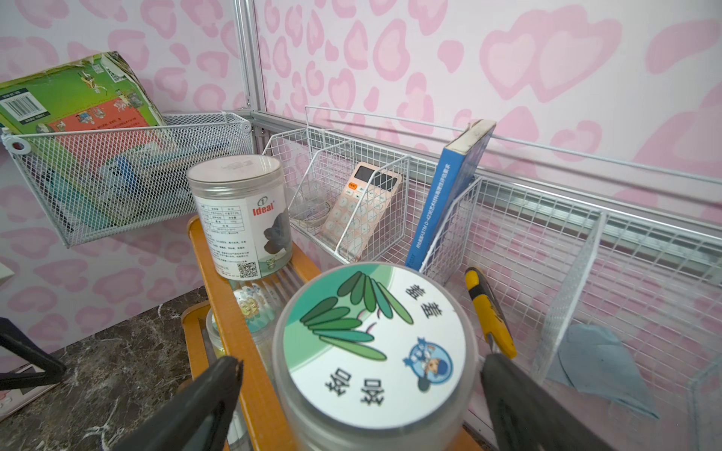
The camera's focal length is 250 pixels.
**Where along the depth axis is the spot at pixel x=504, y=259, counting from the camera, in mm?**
Depth: 345 millimetres.

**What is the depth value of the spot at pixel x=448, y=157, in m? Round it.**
0.19 metres from the camera.

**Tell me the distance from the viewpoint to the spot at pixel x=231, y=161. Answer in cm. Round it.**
26 centimetres or so.

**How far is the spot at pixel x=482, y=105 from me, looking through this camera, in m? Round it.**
That's 0.31 metres.

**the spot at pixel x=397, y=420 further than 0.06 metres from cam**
Yes.

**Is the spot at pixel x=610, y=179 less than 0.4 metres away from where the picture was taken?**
Yes.

